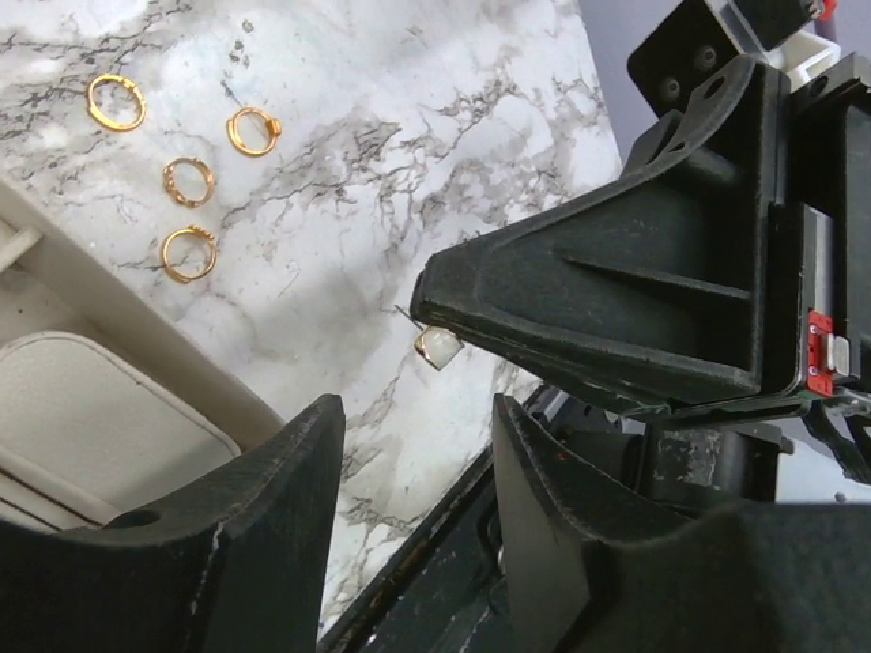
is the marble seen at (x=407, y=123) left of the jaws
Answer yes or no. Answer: Yes
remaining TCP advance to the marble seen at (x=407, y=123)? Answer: 243 mm
